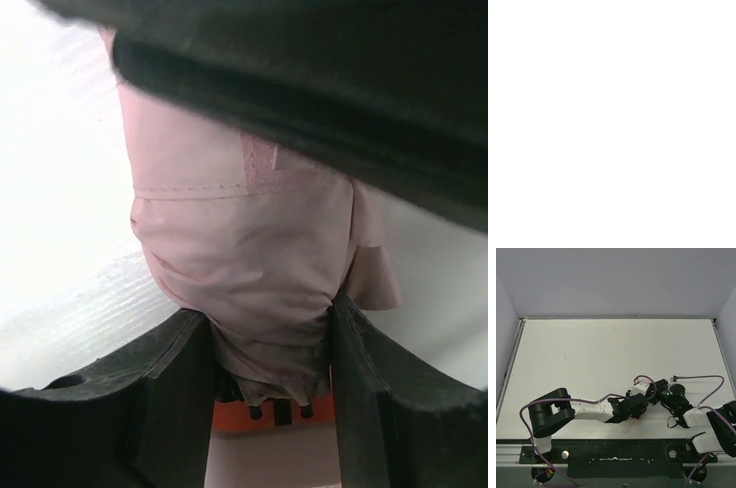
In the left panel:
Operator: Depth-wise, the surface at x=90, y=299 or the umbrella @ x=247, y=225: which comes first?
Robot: the umbrella @ x=247, y=225
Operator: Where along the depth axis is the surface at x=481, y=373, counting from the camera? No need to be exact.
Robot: approximately 14 cm
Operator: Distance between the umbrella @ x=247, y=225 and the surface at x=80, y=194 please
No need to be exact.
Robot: approximately 7 cm
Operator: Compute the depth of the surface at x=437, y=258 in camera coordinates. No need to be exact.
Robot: approximately 14 cm
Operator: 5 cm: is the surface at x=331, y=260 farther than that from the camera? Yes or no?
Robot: yes
